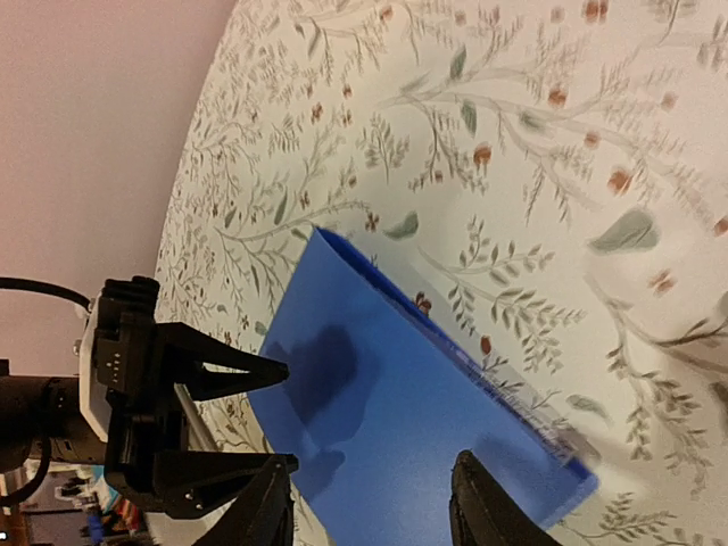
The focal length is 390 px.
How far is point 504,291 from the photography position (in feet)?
0.612

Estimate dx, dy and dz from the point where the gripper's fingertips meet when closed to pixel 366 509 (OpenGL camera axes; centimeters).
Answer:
(-0.1, -9.4, -11.6)

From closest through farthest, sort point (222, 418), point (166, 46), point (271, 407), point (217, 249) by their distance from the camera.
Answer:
point (271, 407) → point (222, 418) → point (217, 249) → point (166, 46)

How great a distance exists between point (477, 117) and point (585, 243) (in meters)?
0.096

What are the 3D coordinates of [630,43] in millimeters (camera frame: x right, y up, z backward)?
(132, 113, -139)

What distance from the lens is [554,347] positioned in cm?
16.5

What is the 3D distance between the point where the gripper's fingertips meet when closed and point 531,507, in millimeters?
108

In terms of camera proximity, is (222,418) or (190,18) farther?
(190,18)

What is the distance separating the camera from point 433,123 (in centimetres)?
22.7

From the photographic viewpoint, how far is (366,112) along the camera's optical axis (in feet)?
0.892

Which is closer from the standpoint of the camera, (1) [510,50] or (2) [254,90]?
(1) [510,50]

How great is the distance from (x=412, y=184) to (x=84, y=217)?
0.612 m

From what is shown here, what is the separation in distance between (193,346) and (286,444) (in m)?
0.107

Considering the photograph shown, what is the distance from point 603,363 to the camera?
0.482 feet

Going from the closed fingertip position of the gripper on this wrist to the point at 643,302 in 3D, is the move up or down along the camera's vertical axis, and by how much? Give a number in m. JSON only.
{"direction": "up", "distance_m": 0.039}

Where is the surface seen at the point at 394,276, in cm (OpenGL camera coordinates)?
(1.7, -0.4, -24.0)

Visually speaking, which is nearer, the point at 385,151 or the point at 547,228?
the point at 547,228

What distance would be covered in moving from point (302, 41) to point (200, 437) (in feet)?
1.593

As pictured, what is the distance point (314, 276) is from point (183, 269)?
0.346m

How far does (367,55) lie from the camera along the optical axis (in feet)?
0.910

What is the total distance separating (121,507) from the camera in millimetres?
710

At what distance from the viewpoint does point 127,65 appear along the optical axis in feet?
1.675

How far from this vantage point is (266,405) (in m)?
0.288

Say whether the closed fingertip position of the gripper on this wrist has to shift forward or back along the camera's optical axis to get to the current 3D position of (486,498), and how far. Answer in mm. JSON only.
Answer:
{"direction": "back", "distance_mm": 25}

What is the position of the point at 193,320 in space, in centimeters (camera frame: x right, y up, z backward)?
(-22.7, -6.5, -47.6)

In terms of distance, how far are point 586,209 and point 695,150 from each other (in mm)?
61

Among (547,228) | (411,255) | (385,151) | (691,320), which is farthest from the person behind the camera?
(385,151)
